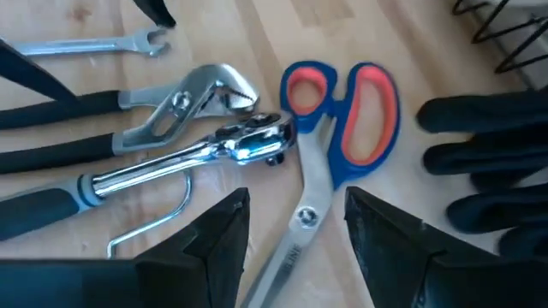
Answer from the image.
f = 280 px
Before grasping the wrench at (86, 44), does the gripper need to go left? Answer yes or no.
Yes.
gripper pushed 30 cm where it points... still short of the wrench at (86, 44)? Answer yes or no.
No.
How much do I need to move up or down, in my own frame, to center the gripper on the wrench at (86, 44) in centimetres?
About 5.8 cm up.
